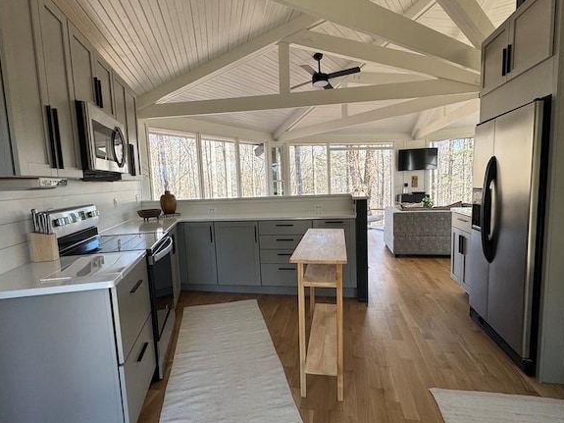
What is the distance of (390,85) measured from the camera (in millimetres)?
4072

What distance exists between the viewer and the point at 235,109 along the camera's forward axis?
4.26 metres

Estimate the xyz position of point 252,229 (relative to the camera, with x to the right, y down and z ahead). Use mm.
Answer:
(-332, 201, 3440)

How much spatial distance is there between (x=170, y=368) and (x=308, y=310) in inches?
57.4

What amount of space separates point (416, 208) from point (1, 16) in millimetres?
4979

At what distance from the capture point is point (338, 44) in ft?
13.1

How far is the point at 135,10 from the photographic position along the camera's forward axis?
2.49 m

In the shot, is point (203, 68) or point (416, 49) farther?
point (203, 68)

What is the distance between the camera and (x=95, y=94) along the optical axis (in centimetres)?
216

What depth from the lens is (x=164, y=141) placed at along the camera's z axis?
17.2 feet

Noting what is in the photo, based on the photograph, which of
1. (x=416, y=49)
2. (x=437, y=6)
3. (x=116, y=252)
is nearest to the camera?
(x=116, y=252)

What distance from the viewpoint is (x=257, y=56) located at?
14.1ft

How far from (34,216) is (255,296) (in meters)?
2.27

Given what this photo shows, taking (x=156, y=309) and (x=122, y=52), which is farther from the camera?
(x=122, y=52)

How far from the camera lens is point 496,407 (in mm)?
1722

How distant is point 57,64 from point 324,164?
24.8 feet

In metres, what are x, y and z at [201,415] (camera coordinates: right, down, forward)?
(-0.45, 1.15, 1.69)

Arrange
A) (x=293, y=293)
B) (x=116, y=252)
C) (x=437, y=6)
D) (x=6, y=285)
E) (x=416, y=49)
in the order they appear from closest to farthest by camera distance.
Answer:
(x=6, y=285)
(x=116, y=252)
(x=416, y=49)
(x=293, y=293)
(x=437, y=6)

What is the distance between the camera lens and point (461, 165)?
8275 millimetres

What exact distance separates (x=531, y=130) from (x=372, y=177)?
23.3 ft

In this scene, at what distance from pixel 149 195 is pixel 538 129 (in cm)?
425

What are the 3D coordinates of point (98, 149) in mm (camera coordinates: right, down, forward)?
(-1218, -409, 2025)

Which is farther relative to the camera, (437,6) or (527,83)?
(437,6)
